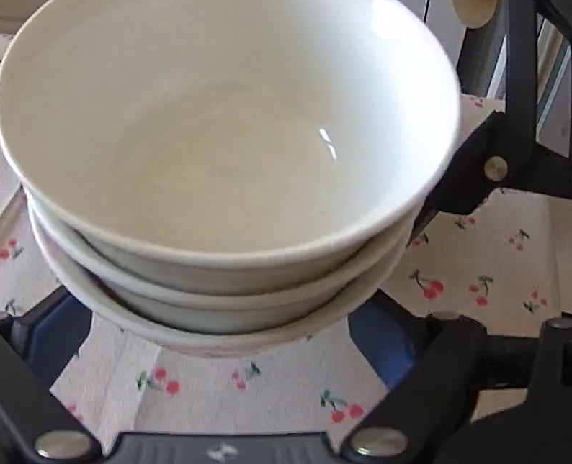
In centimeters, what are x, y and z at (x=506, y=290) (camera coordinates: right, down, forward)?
(11.2, 3.2, 25.6)

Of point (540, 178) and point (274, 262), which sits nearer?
point (274, 262)

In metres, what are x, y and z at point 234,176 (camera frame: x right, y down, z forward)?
(-0.015, -0.016, 0.154)

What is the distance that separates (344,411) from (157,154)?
0.134m

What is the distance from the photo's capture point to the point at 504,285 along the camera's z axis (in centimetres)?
25.7

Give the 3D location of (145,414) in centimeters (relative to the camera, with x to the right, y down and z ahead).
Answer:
(-5.6, 7.8, 21.2)

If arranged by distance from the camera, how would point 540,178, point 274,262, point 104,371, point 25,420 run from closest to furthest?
point 25,420, point 274,262, point 540,178, point 104,371

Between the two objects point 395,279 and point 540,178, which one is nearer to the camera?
point 540,178

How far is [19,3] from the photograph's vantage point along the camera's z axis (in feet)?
3.277

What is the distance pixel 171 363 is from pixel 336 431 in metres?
0.076

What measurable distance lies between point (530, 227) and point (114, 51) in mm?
237

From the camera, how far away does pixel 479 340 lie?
3.77 inches

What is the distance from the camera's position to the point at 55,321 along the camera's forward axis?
0.119 m

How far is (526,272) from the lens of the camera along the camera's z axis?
26.2 cm

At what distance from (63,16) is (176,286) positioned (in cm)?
8.4

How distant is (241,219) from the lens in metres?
0.144

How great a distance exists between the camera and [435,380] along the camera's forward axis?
83 millimetres

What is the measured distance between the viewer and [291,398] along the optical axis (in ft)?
0.724

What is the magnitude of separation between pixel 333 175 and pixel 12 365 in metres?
0.103

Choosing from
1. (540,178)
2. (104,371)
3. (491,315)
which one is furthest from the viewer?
(491,315)

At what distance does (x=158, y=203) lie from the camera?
140 mm

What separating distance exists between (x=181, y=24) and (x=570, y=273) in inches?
39.12

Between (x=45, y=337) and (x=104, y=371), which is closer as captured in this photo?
(x=45, y=337)
